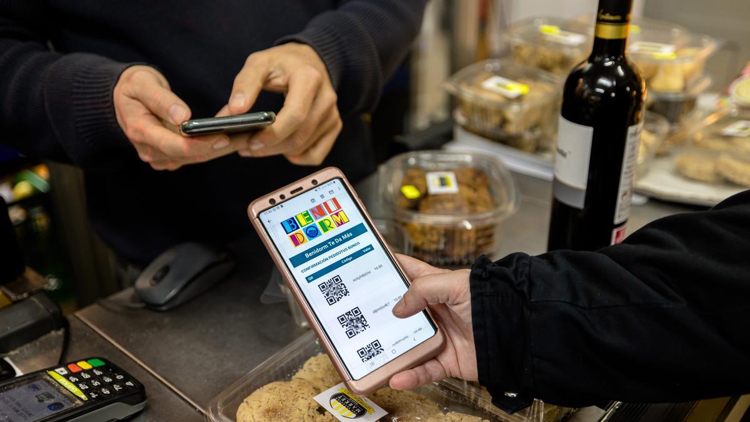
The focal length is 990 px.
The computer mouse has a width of 5.4 cm.
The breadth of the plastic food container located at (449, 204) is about 13.5 cm.
